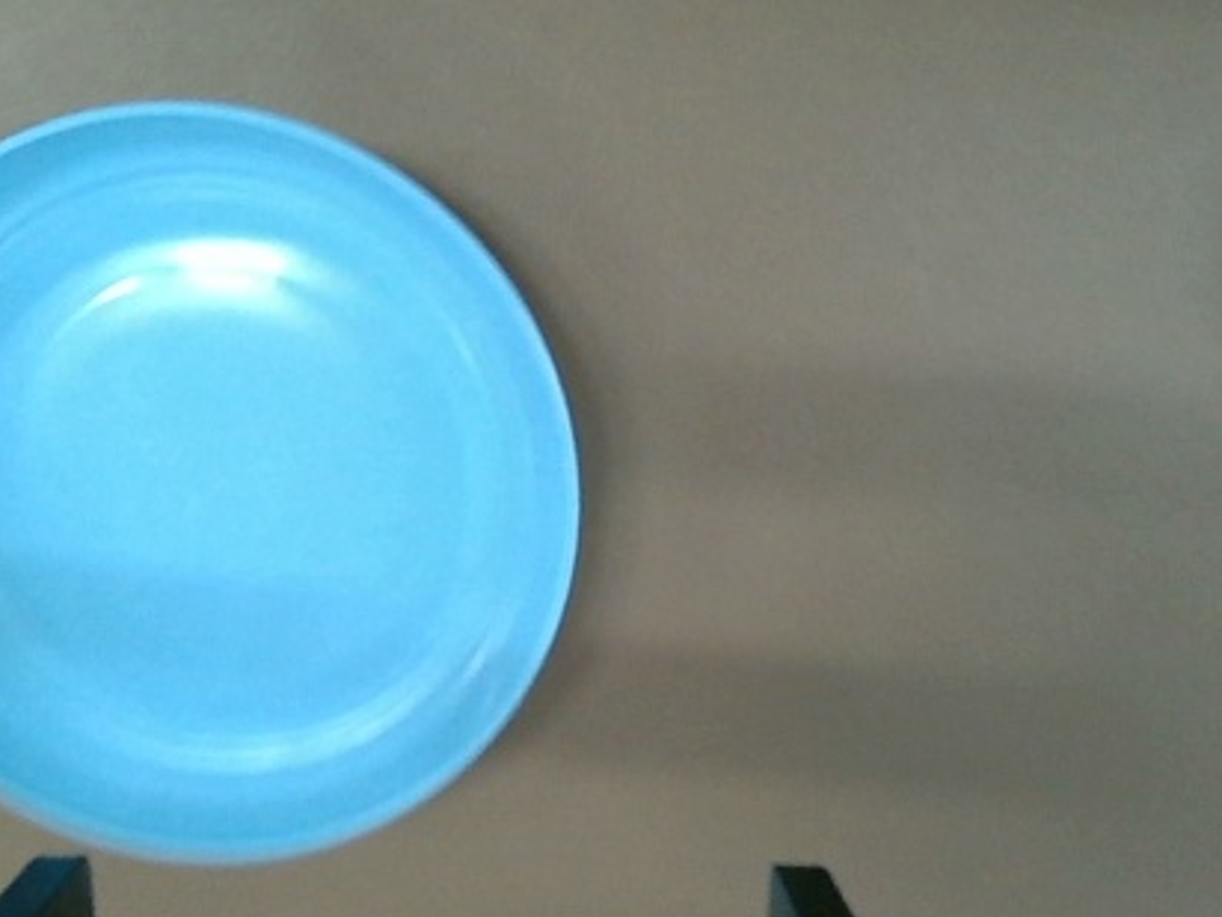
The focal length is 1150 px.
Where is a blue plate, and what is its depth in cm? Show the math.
Pixel: (191, 452)
Opposite edges: (191, 105), (191, 859)
Size in the image = 859 - 105 = 754 px
True size ≈ 20.0 cm
Distance = focal length × true size / size in the image = 1150 × 20.0 / 754 = 30.5 cm
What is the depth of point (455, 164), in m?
0.298
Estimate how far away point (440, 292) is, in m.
0.292
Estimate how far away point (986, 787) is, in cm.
33.0
